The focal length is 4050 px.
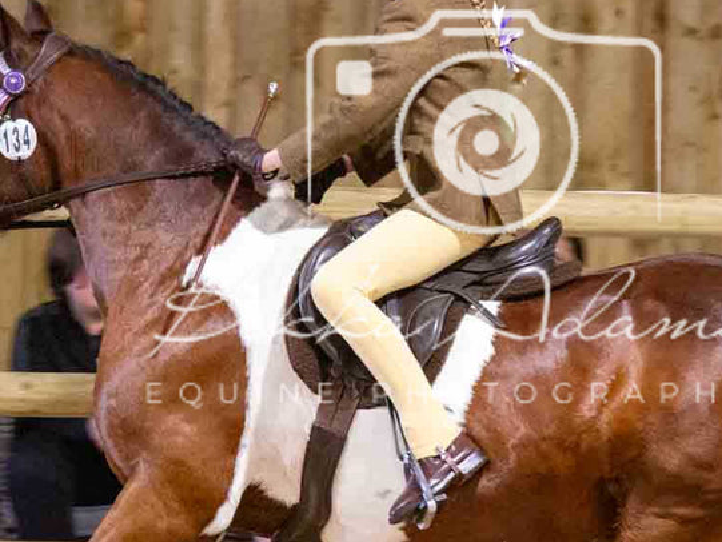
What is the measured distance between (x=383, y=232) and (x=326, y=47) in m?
6.95

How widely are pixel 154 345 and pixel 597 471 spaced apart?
1.07 metres

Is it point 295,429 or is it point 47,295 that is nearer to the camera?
point 295,429

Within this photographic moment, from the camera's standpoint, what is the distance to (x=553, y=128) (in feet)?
52.8

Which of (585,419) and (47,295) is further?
(47,295)

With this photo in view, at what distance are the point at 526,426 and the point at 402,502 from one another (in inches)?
13.3

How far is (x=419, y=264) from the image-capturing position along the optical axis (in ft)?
30.6

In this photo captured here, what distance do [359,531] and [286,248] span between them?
699mm

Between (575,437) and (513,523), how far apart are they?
0.29 m

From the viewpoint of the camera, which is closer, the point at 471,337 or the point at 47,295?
the point at 471,337

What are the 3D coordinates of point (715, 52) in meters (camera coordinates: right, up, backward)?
(1.41, 0.86, -16.03)

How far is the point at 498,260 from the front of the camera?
9551 mm

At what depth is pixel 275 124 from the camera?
641 inches

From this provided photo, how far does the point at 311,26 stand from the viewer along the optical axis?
16.1 m

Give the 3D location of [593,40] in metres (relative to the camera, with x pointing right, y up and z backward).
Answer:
(0.92, 0.91, -16.04)

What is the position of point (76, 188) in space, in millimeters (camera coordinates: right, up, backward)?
(-687, 198, -9821)

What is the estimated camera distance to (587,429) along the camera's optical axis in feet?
30.6

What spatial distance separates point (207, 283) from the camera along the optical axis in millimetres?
9606

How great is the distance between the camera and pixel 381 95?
9259mm

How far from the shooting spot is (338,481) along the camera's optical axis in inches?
371

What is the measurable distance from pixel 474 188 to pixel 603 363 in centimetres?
50
